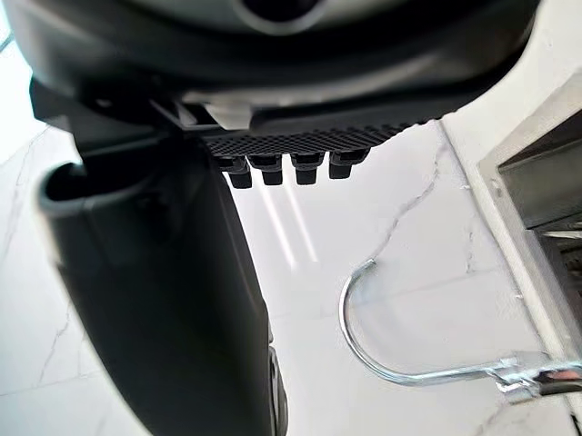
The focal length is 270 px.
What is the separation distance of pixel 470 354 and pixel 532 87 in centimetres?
43.4

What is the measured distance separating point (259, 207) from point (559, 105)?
51.4 centimetres

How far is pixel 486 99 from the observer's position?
1.387 feet

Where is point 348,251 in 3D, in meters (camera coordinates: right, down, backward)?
(0.109, 0.062, -0.568)

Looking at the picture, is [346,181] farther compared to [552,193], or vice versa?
[346,181]

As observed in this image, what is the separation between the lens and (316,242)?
1.937ft

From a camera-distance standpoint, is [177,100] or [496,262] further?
[496,262]

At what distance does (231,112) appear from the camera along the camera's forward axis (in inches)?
2.17

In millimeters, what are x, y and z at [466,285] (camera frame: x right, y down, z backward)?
(309, 117, -498)

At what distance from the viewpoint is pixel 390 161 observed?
1.796ft

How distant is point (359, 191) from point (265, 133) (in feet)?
1.717

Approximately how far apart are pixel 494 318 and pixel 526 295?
0.064 meters

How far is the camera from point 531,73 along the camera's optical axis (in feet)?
0.962

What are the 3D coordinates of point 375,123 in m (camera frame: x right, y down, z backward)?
(0.018, -0.023, -0.064)

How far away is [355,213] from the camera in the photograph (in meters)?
0.567

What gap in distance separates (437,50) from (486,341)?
0.589 m

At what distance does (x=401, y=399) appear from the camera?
521 millimetres

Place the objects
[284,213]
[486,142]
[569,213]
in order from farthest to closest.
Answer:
[284,213], [486,142], [569,213]

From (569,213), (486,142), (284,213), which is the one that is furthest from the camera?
(284,213)

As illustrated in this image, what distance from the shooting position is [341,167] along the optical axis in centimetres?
14.8

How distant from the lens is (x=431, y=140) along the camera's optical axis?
1.716 feet

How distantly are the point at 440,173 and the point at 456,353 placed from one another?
330 millimetres

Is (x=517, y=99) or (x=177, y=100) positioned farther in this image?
(x=517, y=99)
